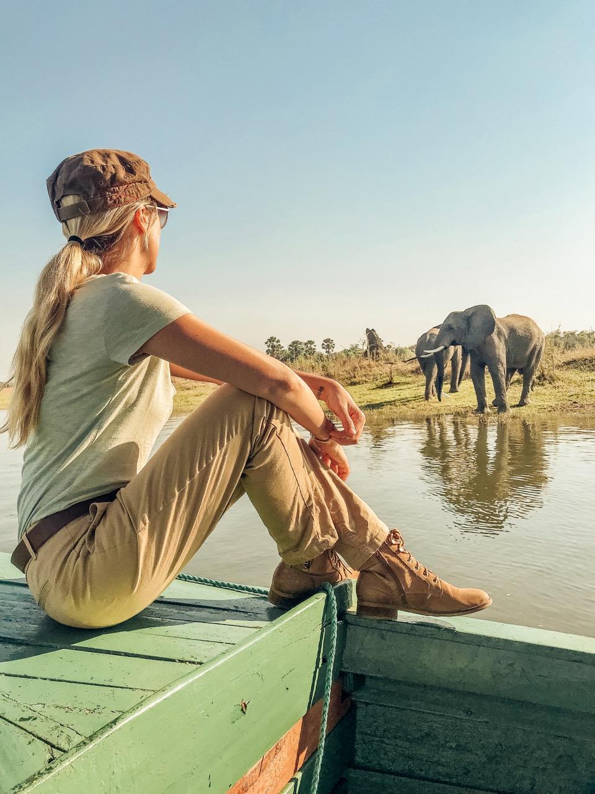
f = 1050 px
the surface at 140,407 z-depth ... 2.05 metres
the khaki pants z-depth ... 1.96 metres
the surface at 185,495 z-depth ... 1.93 metres
